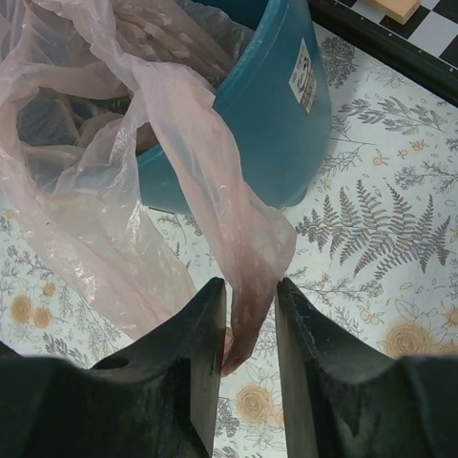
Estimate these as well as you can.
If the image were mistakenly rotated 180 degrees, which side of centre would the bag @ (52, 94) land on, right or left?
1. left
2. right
2
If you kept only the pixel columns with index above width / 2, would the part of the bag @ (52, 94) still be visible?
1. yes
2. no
2
